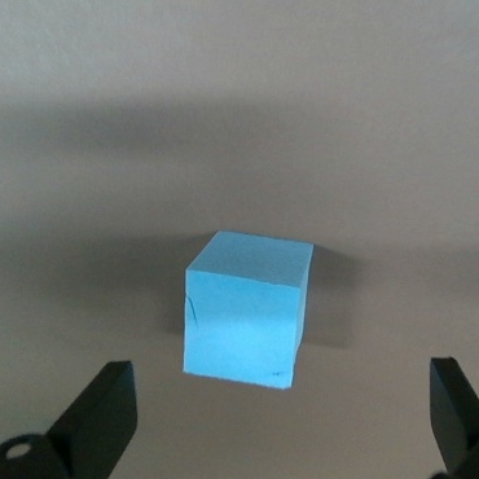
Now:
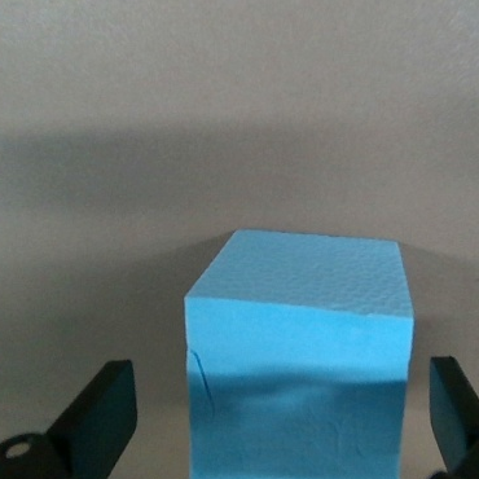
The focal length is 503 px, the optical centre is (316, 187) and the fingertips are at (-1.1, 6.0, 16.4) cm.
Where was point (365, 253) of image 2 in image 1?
[291, 250]
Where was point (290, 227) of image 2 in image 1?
[251, 231]
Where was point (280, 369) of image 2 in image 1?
[233, 312]
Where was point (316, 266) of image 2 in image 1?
[259, 256]
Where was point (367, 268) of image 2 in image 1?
[287, 259]
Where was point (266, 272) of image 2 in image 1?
[231, 258]
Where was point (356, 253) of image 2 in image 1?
[285, 250]
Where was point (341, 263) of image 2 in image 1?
[274, 255]
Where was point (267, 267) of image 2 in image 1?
[232, 255]
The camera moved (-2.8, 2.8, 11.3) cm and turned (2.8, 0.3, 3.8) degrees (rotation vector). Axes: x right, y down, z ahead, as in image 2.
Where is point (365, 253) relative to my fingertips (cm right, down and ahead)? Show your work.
In image 1: (291, 250)
Lens distortion: small
With the camera's turn undone = (291, 250) rotated by (-2.8, -0.3, -3.8) degrees = (293, 277)
Shift in x = 293 - 365 = -72 px
Pixels from centre = 293 - 316 = -23 px
Depth = (focal length × move right - pixels from centre × move ahead) / shift = (503 × (-2.8) - (-23) × 11.3) / (-72) = (-1408.4 - (-259.9)) / (-72) = -1148.5 / (-72) = 16.0 cm
Right of the camera = (x - centre x) × depth / focal length = (365 - 316) × 16.0 / 503 = 1.6 cm
Down from the camera = (y - centre y) × depth / focal length = (253 - 187) × 16.0 / 503 = 2.1 cm
Offset = (right, down, depth) - fingertips = (1.6, 2.1, 16.0) - (-1.1, 6.0, 16.4) = (2.7, -3.9, -0.4) cm
Between the fingers? no
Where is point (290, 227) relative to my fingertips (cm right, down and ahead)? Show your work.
In image 1: (251, 231)
Lens distortion: small
With the camera's turn undone = (251, 231) rotated by (-2.8, -0.3, -3.8) degrees = (252, 260)
Shift in x = 252 - 290 = -38 px
Pixels from centre = 252 - 316 = -64 px
Depth = (focal length × move right - pixels from centre × move ahead) / shift = (503 × (-2.8) - (-64) × 11.3) / (-38) = (-1408.4 - (-723.2)) / (-38) = -685.2 / (-38) = 18.0 cm
Right of the camera = (x - centre x) × depth / focal length = (290 - 316) × 18.0 / 503 = -0.9 cm
Down from the camera = (y - centre y) × depth / focal length = (227 - 187) × 18.0 / 503 = 1.4 cm
Offset = (right, down, depth) - fingertips = (-0.9, 1.4, 18.0) - (-1.1, 6.0, 16.4) = (0.2, -4.6, 1.6) cm
Between the fingers? no
